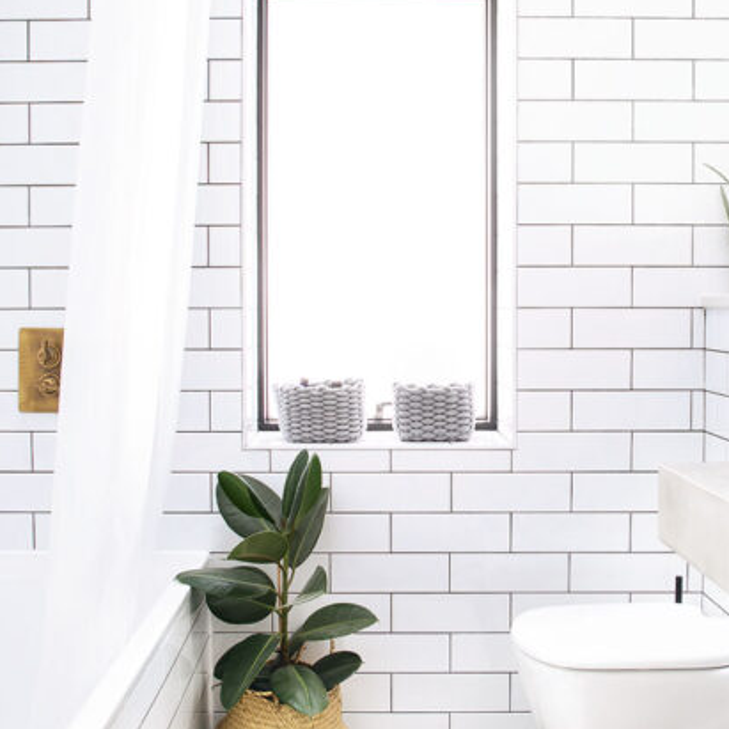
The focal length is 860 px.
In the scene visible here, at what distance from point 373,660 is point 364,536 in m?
0.34

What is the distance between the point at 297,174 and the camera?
8.45 ft

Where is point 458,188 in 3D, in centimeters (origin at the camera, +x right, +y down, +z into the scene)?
(28, -53, 261)

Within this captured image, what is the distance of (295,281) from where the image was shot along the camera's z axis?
2.59 metres

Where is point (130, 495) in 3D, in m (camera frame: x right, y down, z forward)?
(-0.44, 0.25, 1.61)

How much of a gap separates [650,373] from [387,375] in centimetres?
74

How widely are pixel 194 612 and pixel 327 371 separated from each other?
0.84 m

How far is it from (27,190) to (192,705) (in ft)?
4.49

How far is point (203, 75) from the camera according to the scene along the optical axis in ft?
6.55

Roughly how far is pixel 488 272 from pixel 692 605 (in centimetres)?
106

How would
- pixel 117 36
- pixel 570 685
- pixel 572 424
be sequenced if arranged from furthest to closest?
1. pixel 572 424
2. pixel 570 685
3. pixel 117 36

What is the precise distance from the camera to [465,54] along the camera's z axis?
2599 millimetres

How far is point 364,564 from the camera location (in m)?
2.31

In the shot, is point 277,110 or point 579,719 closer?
point 579,719

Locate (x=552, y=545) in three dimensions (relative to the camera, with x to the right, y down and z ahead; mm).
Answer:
(497, 481, 2337)

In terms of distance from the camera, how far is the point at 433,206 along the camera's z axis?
2.60 meters

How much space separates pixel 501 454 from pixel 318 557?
22.0 inches

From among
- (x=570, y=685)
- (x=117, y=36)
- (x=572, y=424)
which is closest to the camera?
(x=117, y=36)

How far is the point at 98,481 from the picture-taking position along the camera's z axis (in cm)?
148

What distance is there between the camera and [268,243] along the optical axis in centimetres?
257

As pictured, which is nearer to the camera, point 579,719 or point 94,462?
point 94,462

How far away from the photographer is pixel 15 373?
224cm

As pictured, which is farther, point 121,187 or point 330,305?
point 330,305
